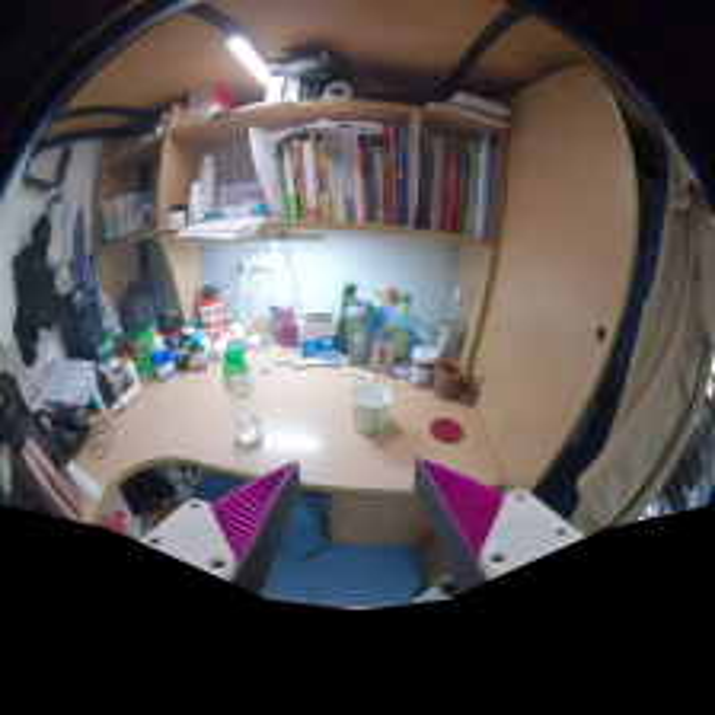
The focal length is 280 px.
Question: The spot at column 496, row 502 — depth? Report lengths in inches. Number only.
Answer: 3.7

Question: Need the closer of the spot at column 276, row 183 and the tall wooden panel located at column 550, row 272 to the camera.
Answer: tall wooden panel located at column 550, row 272

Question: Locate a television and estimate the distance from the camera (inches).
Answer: No television in view

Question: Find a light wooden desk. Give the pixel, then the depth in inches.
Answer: column 304, row 426, 26.5 inches

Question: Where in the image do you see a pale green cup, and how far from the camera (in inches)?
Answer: column 375, row 406, 24.3 inches

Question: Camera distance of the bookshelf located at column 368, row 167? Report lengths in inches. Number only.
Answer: 23.9

